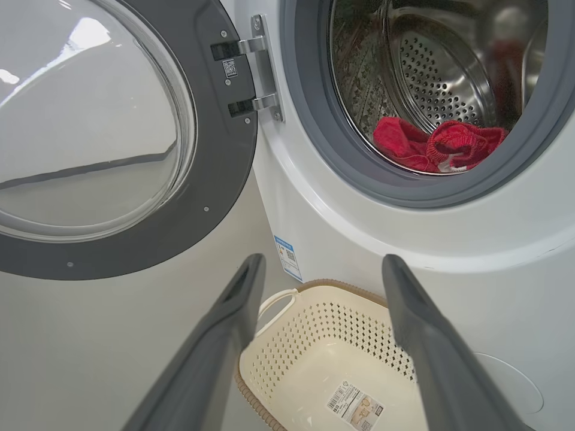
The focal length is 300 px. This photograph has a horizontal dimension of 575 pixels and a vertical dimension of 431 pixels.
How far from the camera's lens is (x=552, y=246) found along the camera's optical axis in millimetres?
222

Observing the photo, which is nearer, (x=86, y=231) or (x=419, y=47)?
(x=86, y=231)

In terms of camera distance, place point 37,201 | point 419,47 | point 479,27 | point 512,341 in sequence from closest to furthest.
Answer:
1. point 512,341
2. point 37,201
3. point 479,27
4. point 419,47

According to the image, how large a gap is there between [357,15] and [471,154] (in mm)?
333

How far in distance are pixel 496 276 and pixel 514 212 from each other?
6.7 cm

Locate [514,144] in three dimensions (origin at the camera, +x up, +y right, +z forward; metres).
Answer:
(0.057, 0.182, 0.218)

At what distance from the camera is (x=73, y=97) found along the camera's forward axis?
1.139ft

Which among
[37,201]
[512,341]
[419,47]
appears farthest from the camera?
[419,47]

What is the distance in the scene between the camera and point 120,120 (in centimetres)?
37.6

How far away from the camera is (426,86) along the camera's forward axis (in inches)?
21.47

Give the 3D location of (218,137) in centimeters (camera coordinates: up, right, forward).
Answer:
(10.9, -9.6, 41.7)

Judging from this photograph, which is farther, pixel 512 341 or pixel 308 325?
pixel 308 325

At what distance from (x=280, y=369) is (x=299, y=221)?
24.4 cm

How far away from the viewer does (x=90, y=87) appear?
0.35m

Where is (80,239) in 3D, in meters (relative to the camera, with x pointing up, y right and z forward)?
(-0.032, -0.280, 0.413)

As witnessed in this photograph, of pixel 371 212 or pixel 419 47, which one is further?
pixel 419 47

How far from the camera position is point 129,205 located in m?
0.43

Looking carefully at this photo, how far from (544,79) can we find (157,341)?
695 mm

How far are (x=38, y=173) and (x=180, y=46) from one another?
232 millimetres

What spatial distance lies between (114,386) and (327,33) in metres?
0.66

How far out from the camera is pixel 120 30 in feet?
1.08

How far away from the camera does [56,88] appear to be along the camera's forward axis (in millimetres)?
337

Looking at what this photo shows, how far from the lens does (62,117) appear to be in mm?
353
